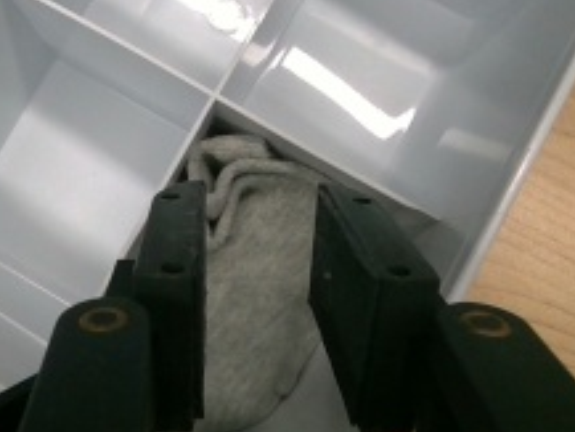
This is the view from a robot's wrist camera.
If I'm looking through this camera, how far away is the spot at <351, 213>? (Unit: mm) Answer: About 96mm from the camera.
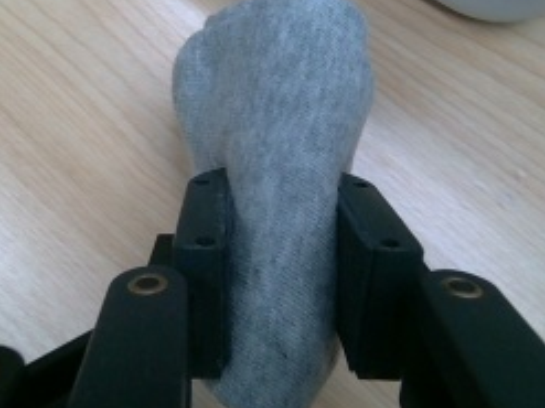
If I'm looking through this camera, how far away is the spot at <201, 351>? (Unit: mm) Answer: About 81mm from the camera.
